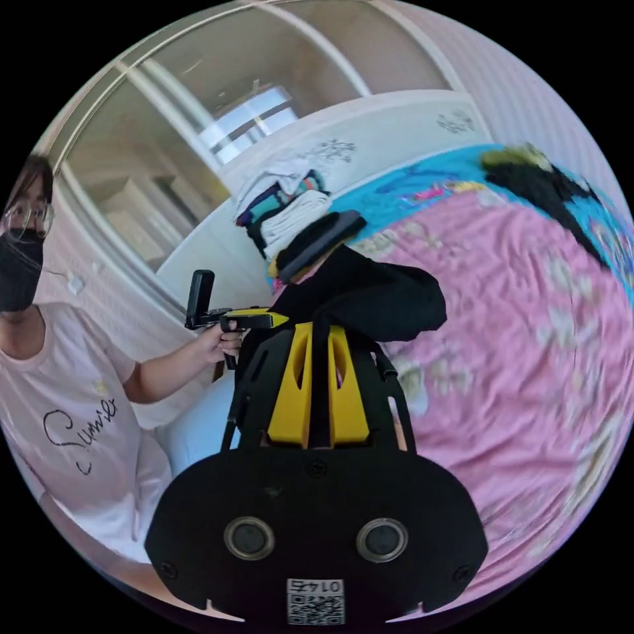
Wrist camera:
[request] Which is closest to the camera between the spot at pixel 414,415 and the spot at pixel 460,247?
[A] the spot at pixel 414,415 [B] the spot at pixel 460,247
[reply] A
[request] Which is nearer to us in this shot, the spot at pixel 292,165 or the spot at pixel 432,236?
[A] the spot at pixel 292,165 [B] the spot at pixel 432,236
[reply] B
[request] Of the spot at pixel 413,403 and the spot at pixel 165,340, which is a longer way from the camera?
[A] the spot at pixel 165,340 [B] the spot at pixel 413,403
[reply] A
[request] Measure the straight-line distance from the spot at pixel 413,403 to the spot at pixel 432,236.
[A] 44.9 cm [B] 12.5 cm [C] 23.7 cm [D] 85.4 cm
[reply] A
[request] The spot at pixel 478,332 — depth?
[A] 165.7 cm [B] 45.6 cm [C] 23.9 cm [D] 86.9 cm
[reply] C
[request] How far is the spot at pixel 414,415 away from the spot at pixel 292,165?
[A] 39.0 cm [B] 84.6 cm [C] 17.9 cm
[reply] B
